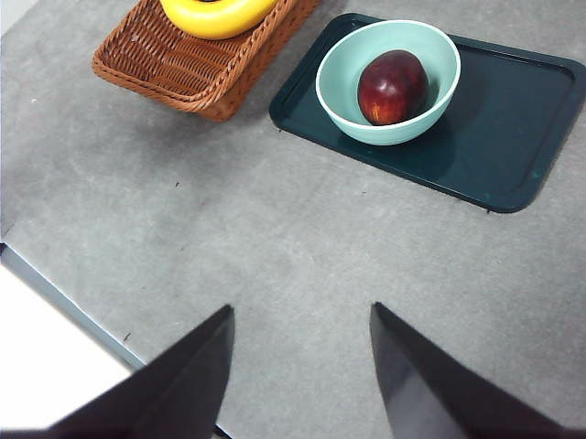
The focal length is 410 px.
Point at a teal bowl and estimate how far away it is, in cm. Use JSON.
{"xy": [341, 102], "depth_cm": 38.8}
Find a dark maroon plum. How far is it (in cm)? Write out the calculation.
Location: (391, 86)
Opposite edges: (358, 99), (425, 76)
Apparent size = √((425 - 358)² + (99 - 76)²) = 71 px
Physical size ≈ 5.9 cm
Distance from the camera = focal length · physical size / apparent size = 410 · 5.9 / 71 = 34.1 cm
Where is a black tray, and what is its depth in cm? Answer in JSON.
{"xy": [513, 137], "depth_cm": 35.6}
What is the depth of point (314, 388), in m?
0.314
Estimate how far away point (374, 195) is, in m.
0.372
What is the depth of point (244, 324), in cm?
35.0
